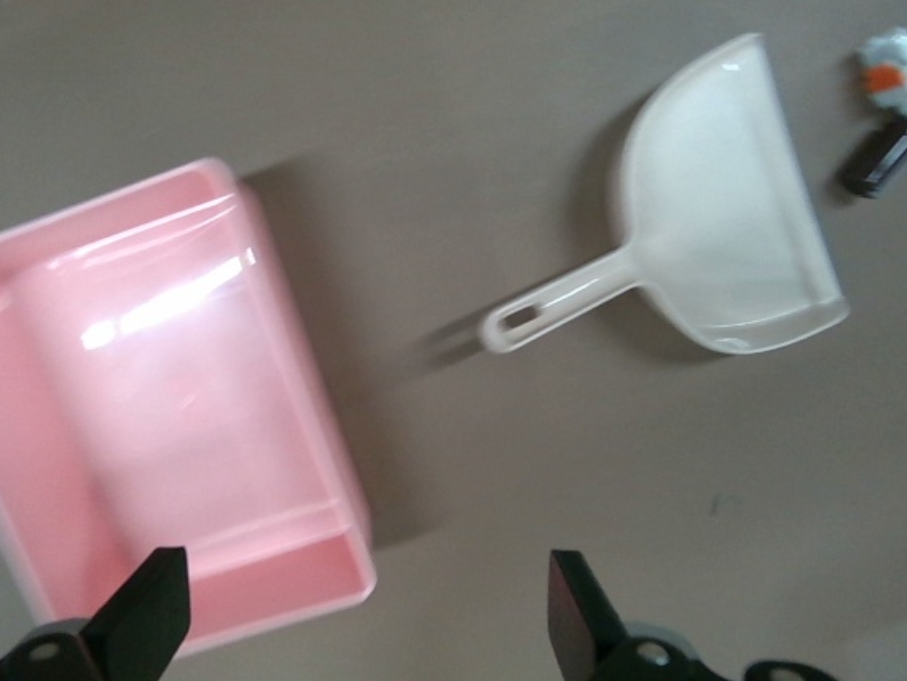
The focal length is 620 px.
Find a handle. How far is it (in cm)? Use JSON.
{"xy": [531, 314], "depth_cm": 50.8}
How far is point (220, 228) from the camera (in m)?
0.497
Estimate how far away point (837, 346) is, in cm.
51.8
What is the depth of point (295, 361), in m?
0.499
